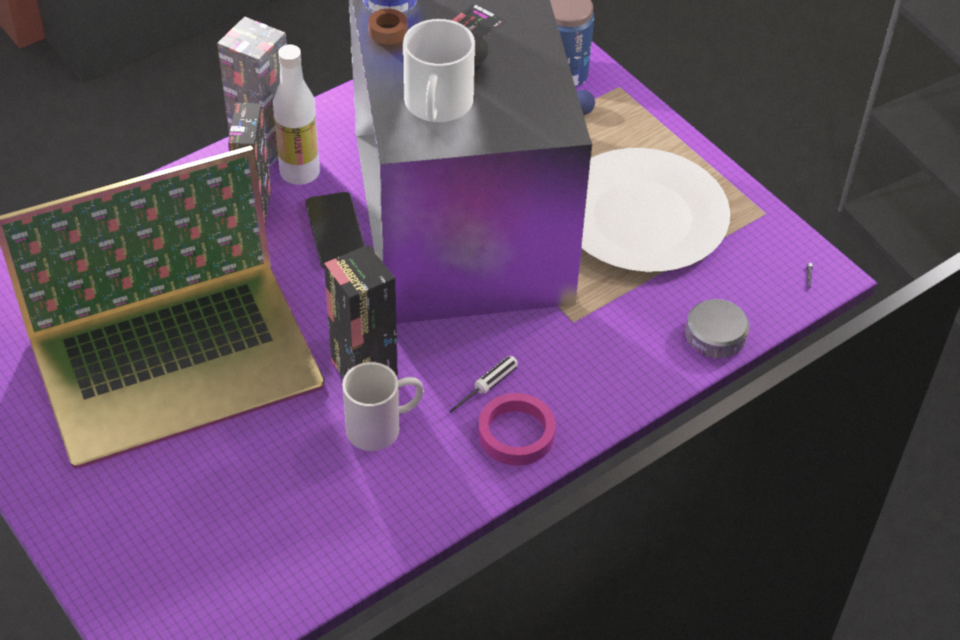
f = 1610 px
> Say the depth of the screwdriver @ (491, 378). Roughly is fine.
About 215 centimetres.
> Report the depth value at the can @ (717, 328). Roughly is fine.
About 220 centimetres.
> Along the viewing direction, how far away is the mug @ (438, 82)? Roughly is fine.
About 200 centimetres.
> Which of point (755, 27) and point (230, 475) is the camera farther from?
Point (755, 27).
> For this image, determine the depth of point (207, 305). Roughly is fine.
About 223 centimetres.
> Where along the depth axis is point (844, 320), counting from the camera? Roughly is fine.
About 350 centimetres.
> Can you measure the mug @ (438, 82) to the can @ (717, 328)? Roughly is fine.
About 53 centimetres.
